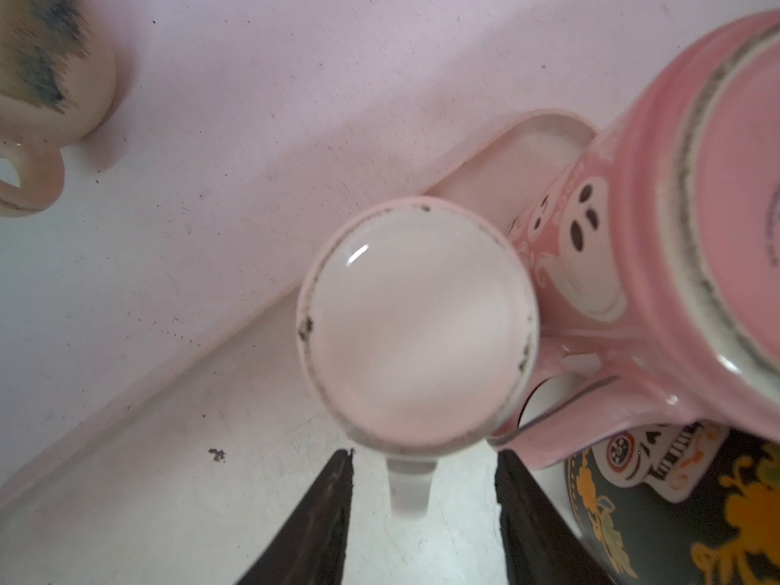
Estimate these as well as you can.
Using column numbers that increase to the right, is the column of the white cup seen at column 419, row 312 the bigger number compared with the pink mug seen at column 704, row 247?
no
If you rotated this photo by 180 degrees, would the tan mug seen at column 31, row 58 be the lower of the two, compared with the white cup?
yes
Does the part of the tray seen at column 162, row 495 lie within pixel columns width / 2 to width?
no
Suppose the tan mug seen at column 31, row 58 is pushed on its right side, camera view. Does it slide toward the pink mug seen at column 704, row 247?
no
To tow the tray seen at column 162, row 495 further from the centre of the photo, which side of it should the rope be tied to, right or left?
left
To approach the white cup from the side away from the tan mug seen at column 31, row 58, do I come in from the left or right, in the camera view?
right
